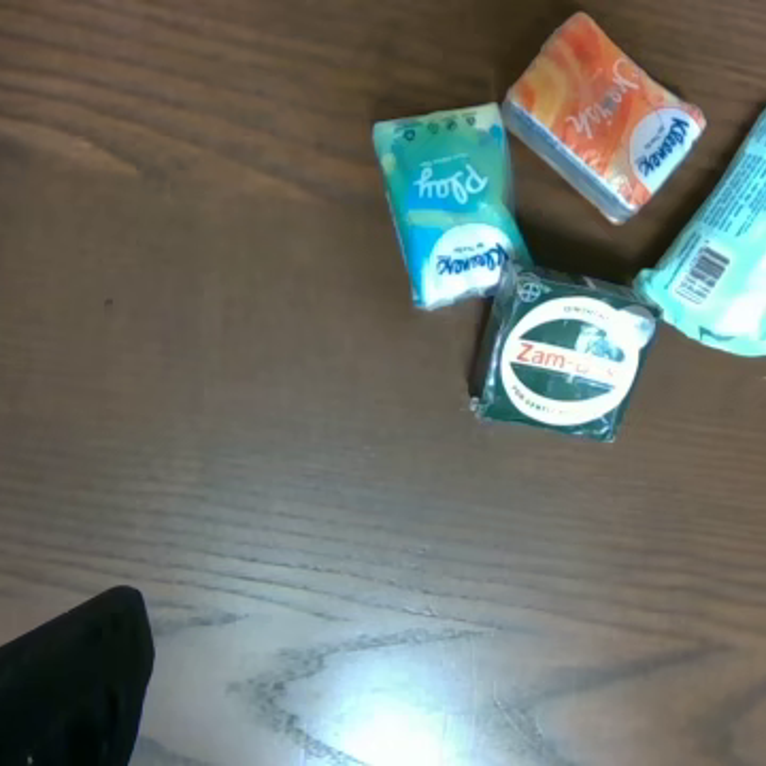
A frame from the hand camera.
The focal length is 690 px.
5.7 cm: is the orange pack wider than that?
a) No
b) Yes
b
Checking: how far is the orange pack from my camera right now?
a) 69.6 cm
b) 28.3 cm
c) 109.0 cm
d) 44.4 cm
b
